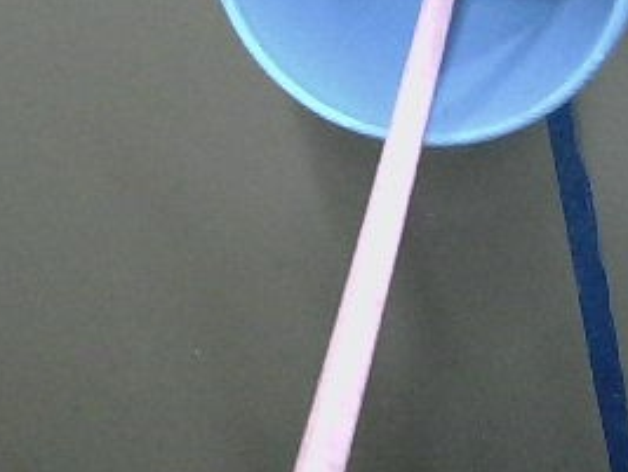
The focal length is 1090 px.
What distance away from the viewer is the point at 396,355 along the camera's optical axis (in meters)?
0.39

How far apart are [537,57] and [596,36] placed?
0.03 metres

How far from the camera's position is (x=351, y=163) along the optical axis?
35.3cm

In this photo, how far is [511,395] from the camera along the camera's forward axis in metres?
0.38

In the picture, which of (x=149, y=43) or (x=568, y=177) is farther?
(x=149, y=43)

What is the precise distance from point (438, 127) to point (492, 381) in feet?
0.57

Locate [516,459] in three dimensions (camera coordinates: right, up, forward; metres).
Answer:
(0.070, -0.077, 0.391)

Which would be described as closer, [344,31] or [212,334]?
[344,31]

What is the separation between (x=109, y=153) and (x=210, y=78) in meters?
0.05

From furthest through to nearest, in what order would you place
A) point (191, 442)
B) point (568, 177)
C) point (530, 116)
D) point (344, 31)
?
1. point (191, 442)
2. point (568, 177)
3. point (344, 31)
4. point (530, 116)

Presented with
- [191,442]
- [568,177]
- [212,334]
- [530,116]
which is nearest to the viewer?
[530,116]

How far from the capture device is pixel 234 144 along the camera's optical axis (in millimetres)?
364

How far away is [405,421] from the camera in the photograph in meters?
0.40

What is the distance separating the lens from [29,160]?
0.40 metres

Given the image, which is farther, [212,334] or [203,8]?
[212,334]

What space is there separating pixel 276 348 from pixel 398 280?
60 mm

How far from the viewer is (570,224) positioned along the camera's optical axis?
0.34m

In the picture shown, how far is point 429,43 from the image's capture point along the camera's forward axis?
0.23 meters

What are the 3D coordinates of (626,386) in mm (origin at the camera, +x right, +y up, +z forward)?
(100, -48, 361)

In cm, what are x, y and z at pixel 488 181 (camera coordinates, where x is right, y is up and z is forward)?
(5.4, 1.7, 34.0)

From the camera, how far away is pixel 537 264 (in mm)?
348

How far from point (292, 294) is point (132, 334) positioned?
74mm

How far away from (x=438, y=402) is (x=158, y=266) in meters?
0.11
